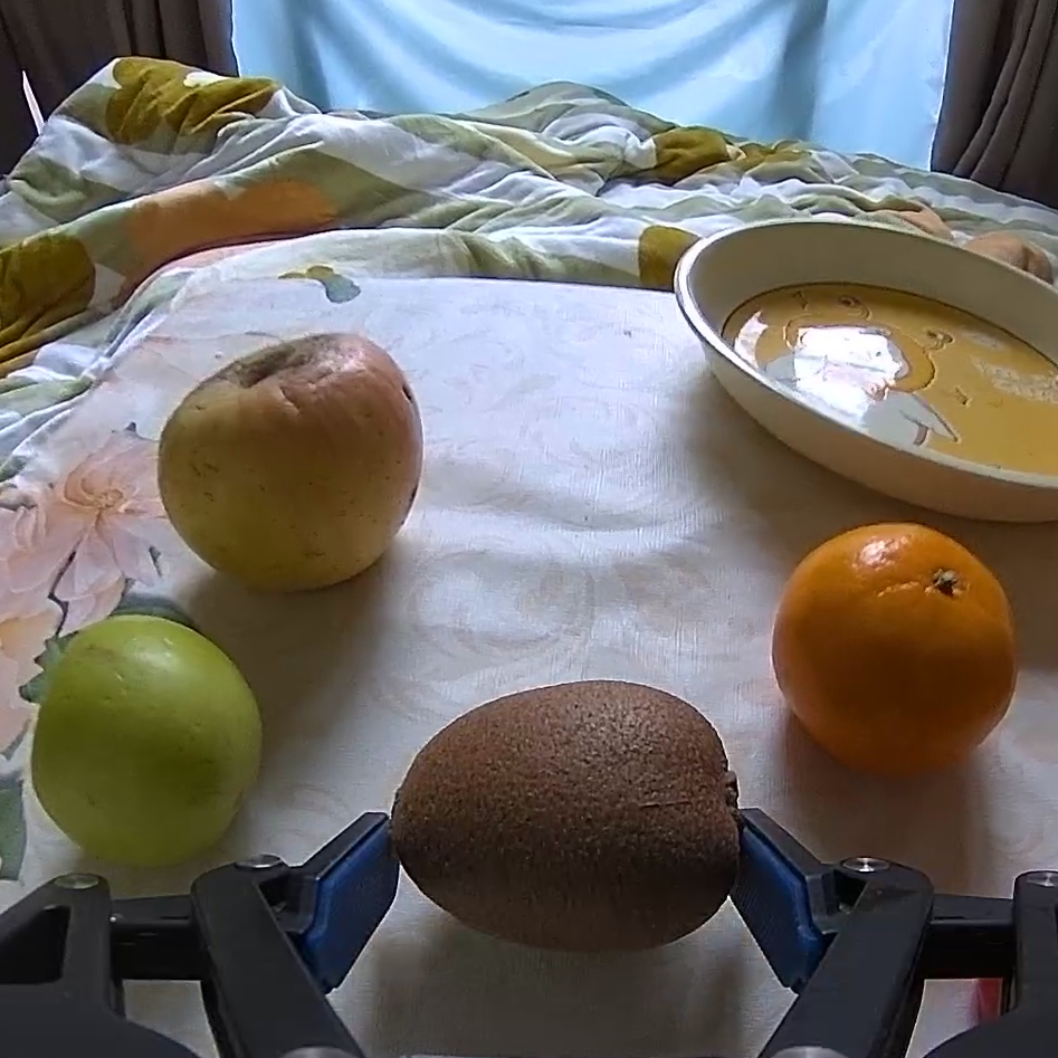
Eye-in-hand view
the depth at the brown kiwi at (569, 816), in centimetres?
12.2cm from the camera.
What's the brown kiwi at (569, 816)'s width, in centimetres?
Maybe 5.5cm.
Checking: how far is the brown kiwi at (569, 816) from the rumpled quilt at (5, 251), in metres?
About 0.961m apart.
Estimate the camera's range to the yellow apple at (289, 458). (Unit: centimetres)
About 17.8cm from the camera.
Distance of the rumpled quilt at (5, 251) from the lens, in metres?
It's roughly 0.696m from the lens.
